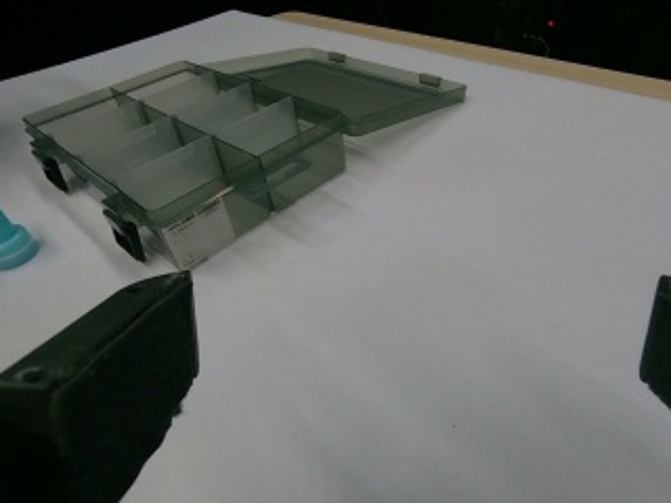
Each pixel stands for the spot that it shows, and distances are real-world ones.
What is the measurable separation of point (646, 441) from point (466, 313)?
0.083 meters

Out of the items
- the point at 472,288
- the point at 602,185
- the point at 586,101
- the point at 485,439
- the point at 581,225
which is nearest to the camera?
the point at 485,439

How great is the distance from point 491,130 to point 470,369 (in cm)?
20.6

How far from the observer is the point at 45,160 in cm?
32.3

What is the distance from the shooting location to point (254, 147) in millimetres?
304

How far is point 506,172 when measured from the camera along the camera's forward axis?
0.284m

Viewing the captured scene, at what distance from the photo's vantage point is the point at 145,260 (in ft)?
0.855

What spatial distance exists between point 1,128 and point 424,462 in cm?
48.5

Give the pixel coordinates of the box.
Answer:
(170, 145)

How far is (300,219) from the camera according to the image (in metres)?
0.277

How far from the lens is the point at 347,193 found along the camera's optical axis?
0.949 feet

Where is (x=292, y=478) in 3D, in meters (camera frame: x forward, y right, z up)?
(0.162, -0.015, -0.081)

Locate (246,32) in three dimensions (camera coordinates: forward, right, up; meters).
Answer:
(0.584, -0.111, 0.277)

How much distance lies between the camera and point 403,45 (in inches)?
19.06

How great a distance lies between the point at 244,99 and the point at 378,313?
0.212 meters

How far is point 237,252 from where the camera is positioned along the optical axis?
262 millimetres

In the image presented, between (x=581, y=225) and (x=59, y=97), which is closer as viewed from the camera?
(x=581, y=225)

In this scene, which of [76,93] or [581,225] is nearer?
[581,225]
